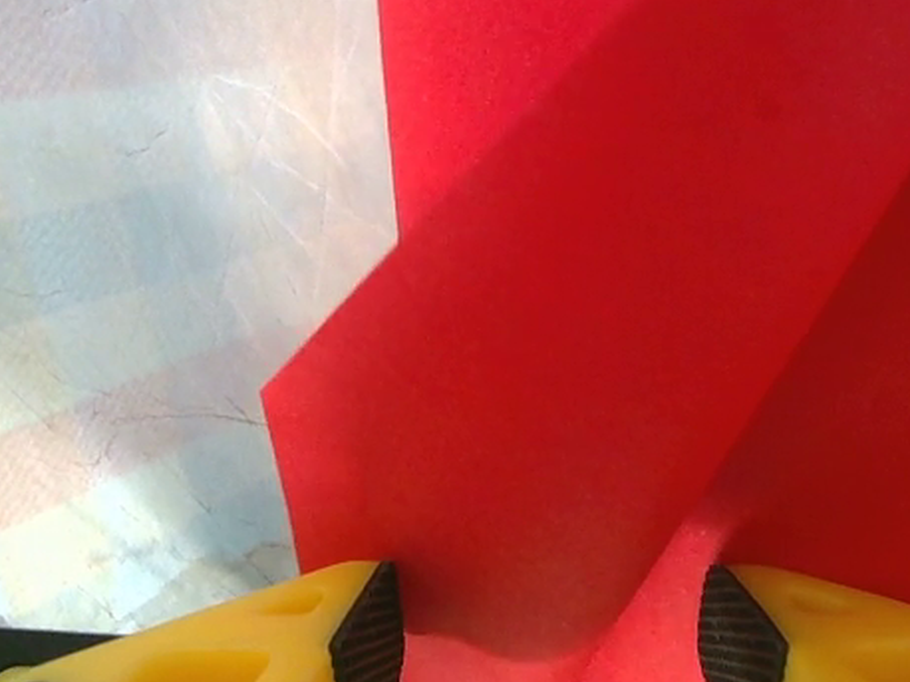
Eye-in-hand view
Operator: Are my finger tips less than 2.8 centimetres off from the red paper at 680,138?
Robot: No
